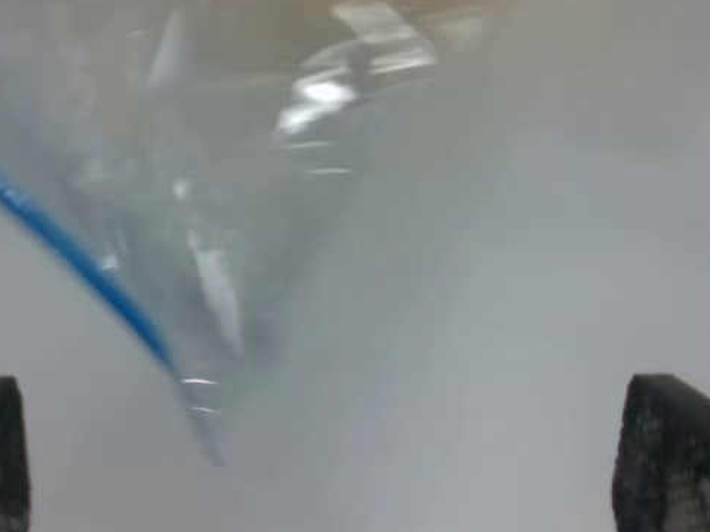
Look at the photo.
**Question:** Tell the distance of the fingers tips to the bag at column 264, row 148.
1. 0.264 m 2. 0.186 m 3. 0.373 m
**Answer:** 2.

